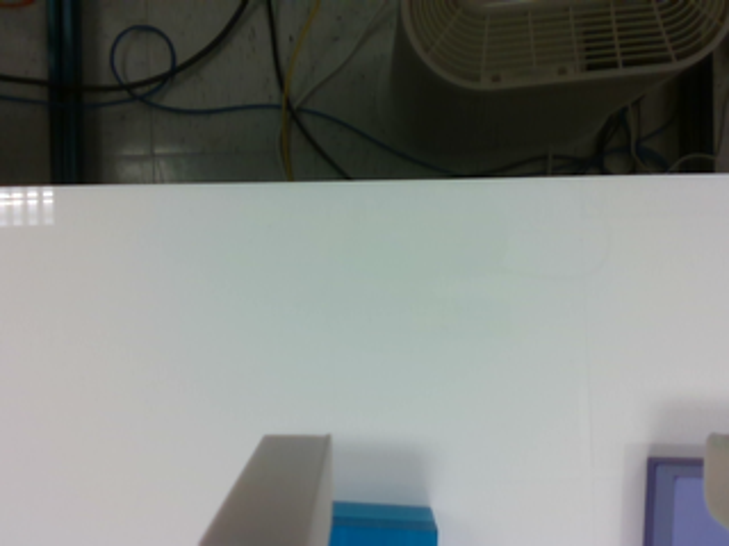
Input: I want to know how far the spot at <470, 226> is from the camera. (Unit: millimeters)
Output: About 330 millimeters.
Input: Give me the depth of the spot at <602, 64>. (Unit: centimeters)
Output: About 85.9 centimeters.
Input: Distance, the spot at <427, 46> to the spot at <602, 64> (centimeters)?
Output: About 21.5 centimeters.
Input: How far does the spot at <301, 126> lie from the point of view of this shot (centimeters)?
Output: About 124.7 centimeters.
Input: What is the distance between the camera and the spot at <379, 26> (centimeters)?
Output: About 124.7 centimeters.
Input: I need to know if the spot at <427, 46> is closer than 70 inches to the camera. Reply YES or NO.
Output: YES.
